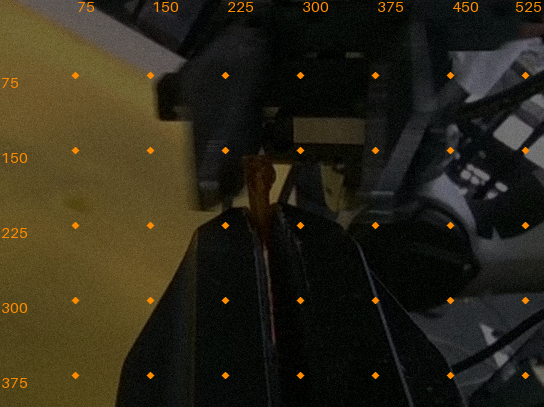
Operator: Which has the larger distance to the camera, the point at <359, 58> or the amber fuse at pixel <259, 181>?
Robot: point at <359, 58>
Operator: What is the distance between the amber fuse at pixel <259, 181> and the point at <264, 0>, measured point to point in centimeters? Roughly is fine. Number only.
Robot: 8
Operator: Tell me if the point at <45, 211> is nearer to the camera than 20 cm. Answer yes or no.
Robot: No
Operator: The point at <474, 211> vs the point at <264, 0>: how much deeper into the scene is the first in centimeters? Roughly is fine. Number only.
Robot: 19
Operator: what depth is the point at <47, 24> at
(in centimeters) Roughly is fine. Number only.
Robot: 54
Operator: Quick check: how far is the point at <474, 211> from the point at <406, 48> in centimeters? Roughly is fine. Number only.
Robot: 22
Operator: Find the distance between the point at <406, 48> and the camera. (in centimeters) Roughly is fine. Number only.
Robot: 15
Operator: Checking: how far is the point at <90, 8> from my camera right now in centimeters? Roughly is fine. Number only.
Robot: 64
